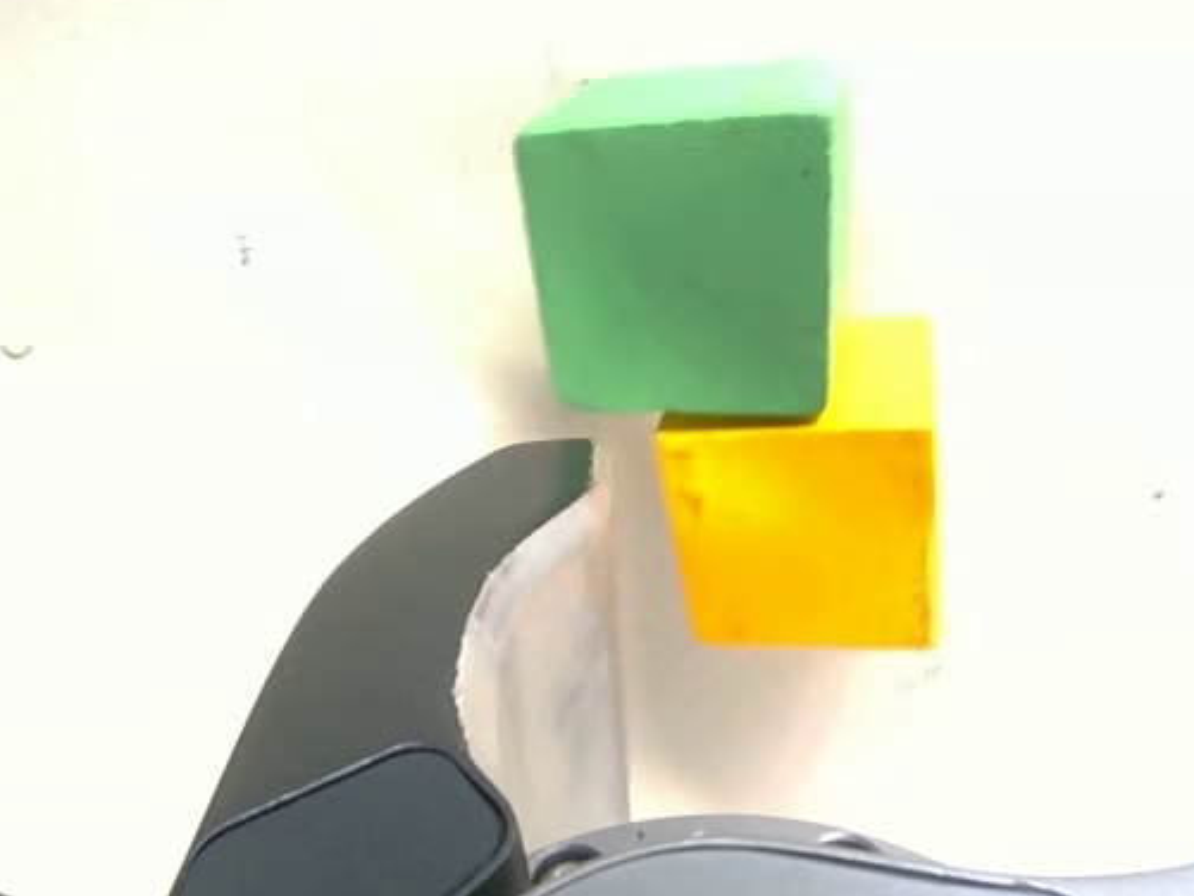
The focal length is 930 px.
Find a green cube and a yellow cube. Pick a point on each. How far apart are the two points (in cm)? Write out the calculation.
Green cube: pixel (685, 234), depth: about 12.0 cm
Yellow cube: pixel (799, 504), depth: about 13.8 cm
Offset in the image plane: about 3.9 cm
Depth offset = 13.8 - 12.0 = 1.8 cm
Straight-line distance = sqrt(offset in the image plane^2 + depth offset^2) = sqrt(3.9^2 + 1.8^2) = 4.3 cm
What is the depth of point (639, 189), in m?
0.118
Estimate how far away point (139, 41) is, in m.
0.167
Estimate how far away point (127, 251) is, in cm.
19.4
